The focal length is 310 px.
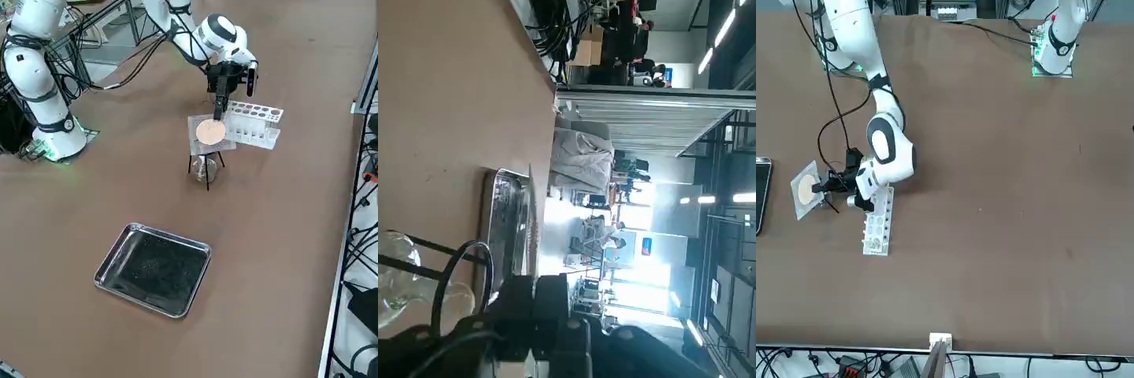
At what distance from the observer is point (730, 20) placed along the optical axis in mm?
4753

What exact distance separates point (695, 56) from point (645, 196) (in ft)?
8.599

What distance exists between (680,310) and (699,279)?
0.710 metres

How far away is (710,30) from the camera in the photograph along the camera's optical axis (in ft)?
17.686

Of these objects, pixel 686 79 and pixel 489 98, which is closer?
pixel 489 98

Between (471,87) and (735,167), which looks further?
(735,167)

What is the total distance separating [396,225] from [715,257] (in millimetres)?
6278

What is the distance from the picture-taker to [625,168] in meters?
5.763

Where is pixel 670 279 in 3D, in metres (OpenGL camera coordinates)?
(1.953, -1.717, -5.877)

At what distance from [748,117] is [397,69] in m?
5.684

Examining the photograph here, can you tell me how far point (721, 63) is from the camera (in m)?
5.257

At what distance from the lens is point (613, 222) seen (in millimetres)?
5900

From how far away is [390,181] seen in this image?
0.303 metres

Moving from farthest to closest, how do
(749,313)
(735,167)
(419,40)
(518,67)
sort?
(735,167), (749,313), (518,67), (419,40)

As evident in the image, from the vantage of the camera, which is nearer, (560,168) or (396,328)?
(396,328)

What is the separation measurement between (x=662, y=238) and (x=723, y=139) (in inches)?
82.12

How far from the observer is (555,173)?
1819 mm

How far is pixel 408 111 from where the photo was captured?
1.051 ft

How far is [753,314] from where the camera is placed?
436.6 centimetres

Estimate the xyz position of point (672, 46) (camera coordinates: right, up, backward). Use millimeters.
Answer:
(1879, 2538, -5555)

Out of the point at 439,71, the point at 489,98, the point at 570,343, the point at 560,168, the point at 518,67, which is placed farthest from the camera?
the point at 560,168

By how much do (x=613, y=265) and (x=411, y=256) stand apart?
5.988 m

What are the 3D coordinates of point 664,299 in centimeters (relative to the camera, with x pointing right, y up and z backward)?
(184.1, -209.0, -589.3)
